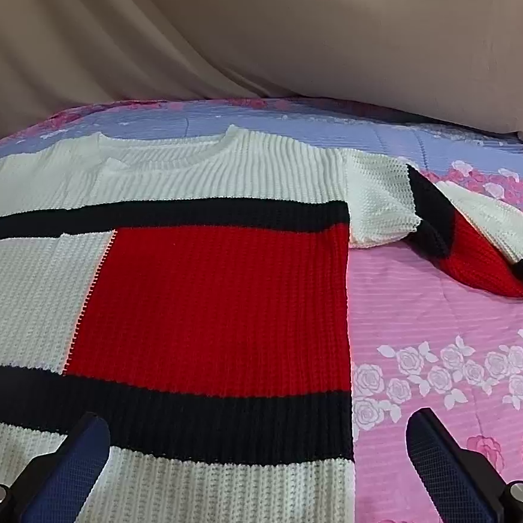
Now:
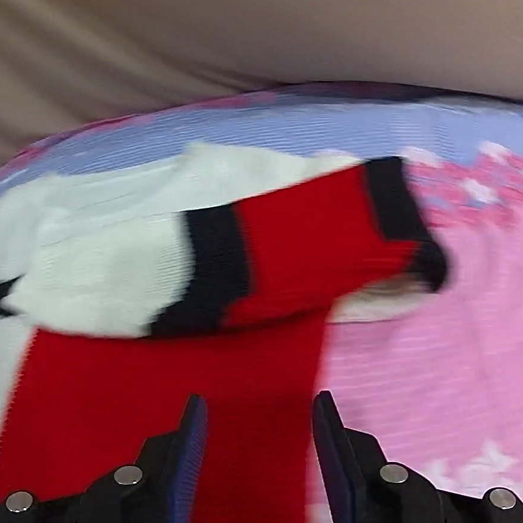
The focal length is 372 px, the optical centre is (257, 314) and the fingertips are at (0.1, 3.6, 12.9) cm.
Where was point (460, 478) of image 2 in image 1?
[440, 355]
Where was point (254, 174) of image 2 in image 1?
[284, 157]
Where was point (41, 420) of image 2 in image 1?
[122, 305]
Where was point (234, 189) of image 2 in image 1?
[268, 165]
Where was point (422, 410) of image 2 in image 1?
[410, 312]
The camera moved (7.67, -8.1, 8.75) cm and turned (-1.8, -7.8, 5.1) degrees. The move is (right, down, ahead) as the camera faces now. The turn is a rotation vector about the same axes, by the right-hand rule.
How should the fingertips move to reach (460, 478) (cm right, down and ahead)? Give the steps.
Match in image 1: (440, 355)
Lens distortion: too large to triangulate
Estimated depth ≈ 17.0 cm
Right of the camera ≈ 11.3 cm
Down from the camera ≈ 9.1 cm
From the fingertips = (right, down, depth) − fingertips = (11.3, 9.1, 17.0) − (0.1, 3.6, 12.9) = (11.2, 5.5, 4.1) cm
If I closed now, would that point be between the fingertips? no
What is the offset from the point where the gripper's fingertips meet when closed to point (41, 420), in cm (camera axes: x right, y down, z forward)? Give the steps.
Match in image 1: (122, 305)
Lens distortion: too large to triangulate
Estimated depth ≈ 21.4 cm
Right of the camera ≈ -14.7 cm
Down from the camera ≈ 7.2 cm
From the fingertips = (right, down, depth) − fingertips = (-14.7, 7.2, 21.4) − (0.1, 3.6, 12.9) = (-14.8, 3.6, 8.5) cm
If I closed now, would that point be between the fingertips? no
